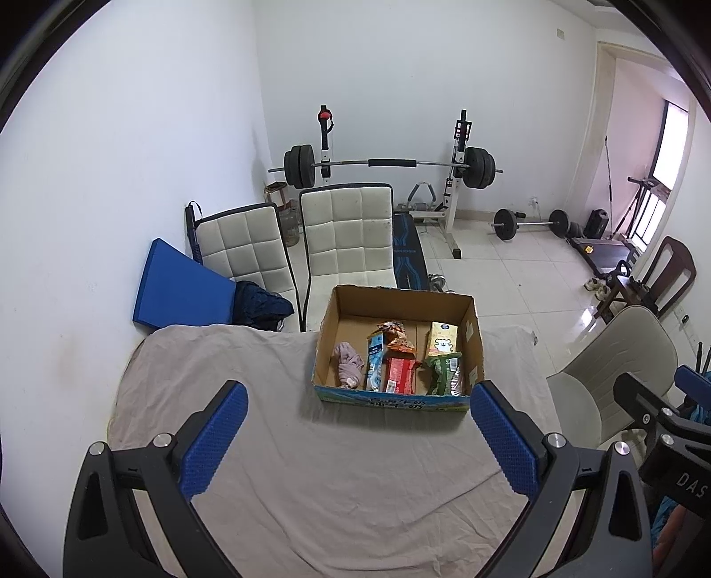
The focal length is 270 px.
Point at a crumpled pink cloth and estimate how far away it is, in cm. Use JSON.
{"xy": [348, 364], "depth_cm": 59.5}
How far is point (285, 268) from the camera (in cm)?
118.9
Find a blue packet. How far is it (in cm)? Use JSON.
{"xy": [374, 362], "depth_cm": 61.8}
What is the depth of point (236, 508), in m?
0.40
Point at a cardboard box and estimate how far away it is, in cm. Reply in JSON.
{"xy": [402, 307], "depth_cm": 68.7}
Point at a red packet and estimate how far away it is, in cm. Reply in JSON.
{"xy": [398, 375], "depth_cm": 59.7}
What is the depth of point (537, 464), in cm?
6.1
